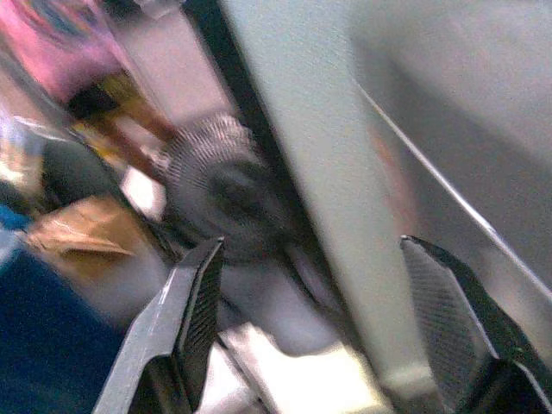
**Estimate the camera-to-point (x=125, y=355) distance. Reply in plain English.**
I'd estimate 0.069 meters.

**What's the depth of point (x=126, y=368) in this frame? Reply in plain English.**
Point (x=126, y=368) sits about 0.066 meters away.

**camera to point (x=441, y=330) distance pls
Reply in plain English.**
Approximately 0.086 meters.

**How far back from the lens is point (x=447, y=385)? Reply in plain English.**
0.083 meters or so.

